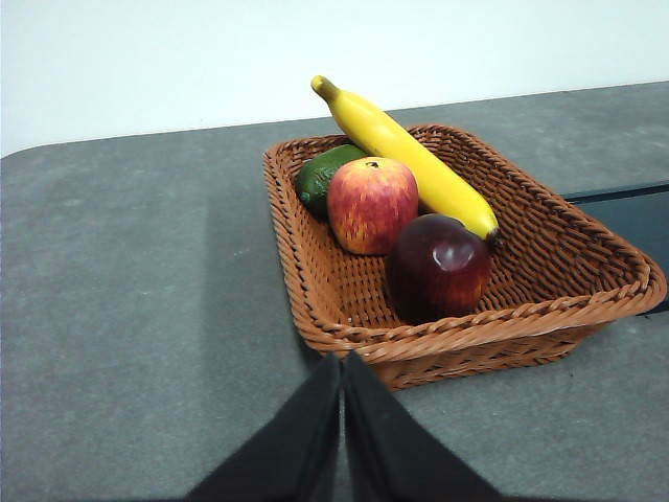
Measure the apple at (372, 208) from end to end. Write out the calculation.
Physical span ≈ 7.3 cm
Opposite edges: (372, 157), (372, 254)
Apparent span = 254 - 157 = 97 px
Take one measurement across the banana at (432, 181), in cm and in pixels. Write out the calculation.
Physical span ≈ 19.6 cm
Opposite edges: (312, 79), (498, 238)
Apparent span = √((498 - 312)² + (238 - 79)²) = 245 px
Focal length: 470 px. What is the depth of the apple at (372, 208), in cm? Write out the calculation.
Depth = focal length × physical span / apparent span = 470 × 7.3 / 97 = 35.4 cm
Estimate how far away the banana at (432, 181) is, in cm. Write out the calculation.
Depth = focal length × physical span / apparent span = 470 × 19.6 / 245 = 37.6 cm
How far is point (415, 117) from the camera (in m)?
0.706
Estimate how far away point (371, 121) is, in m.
0.411
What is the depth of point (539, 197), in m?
0.336
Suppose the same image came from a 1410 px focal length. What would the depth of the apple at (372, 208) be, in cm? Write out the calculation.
Depth = focal length × physical span / apparent span = 1410 × 7.3 / 97 = 106.1 cm
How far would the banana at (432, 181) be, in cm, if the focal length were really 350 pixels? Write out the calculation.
Depth = focal length × physical span / apparent span = 350 × 19.6 / 245 = 28.0 cm
